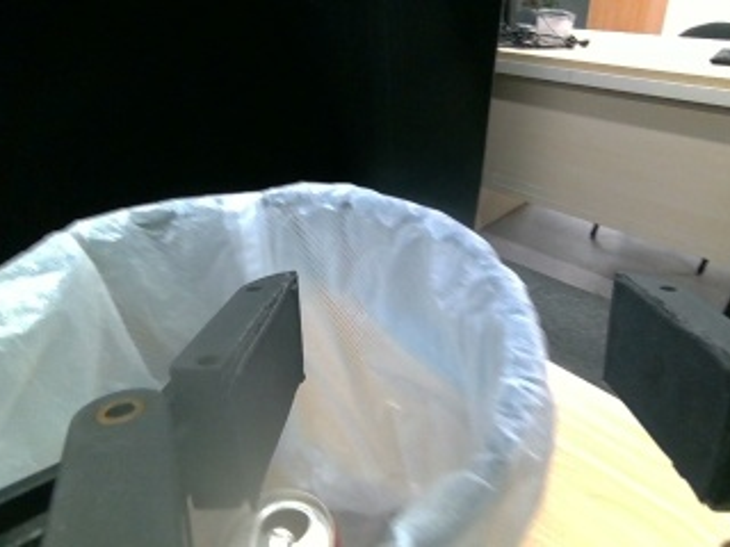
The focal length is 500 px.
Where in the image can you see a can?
(295, 525)

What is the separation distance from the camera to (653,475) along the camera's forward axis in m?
0.401

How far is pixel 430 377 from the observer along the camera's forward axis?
0.284 meters

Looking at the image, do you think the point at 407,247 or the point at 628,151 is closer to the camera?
the point at 407,247

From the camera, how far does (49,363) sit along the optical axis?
0.228 meters

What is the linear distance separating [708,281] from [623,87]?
2.687 feet

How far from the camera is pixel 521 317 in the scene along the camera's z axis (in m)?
0.172

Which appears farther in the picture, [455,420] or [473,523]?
[455,420]

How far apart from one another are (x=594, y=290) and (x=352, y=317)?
164.0cm

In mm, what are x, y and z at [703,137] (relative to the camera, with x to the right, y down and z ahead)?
(933, -375, 1279)

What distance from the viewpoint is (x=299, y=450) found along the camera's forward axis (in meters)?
0.355

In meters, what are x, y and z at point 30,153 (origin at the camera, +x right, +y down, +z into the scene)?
(-0.557, -0.201, 0.877)

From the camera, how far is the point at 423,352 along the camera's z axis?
0.279 metres

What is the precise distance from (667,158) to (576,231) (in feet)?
2.358

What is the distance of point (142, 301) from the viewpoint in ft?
0.896

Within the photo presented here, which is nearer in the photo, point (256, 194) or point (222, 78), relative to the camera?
point (256, 194)

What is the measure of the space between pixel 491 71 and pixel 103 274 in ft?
4.222

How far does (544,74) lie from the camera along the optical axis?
5.046 feet
